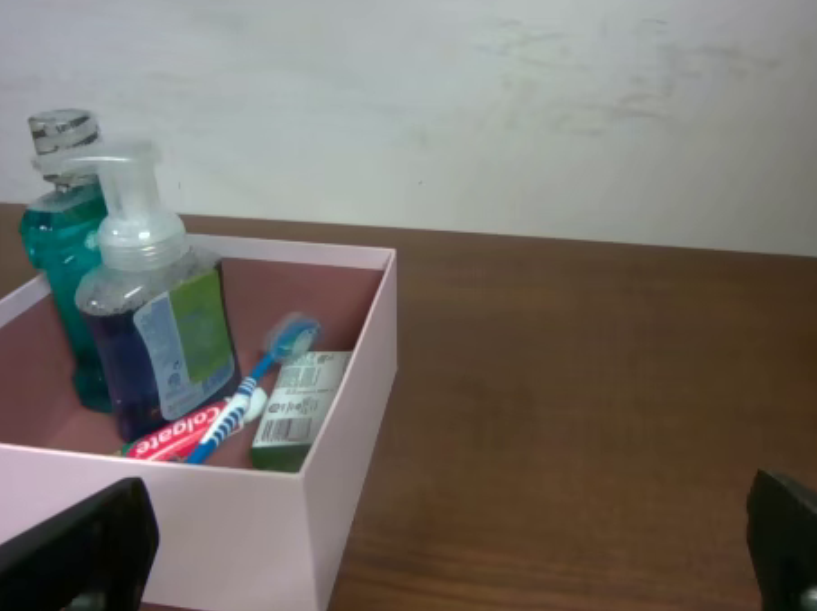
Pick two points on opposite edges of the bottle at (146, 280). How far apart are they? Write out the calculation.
True size ≈ 15.4 cm
Opposite edges: (100, 145), (191, 409)
Size in the image = √((191 - 100)² + (409 - 145)²) = 279 px
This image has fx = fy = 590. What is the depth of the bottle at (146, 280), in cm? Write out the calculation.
Distance from the camera = focal length × true size / size in the image = 590 × 15.4 / 279 = 32.6 cm
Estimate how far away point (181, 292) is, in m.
0.317
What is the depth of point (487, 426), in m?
0.366
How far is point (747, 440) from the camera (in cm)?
36.0
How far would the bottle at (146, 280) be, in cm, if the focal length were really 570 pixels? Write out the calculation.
Distance from the camera = focal length × true size / size in the image = 570 × 15.4 / 279 = 31.5 cm
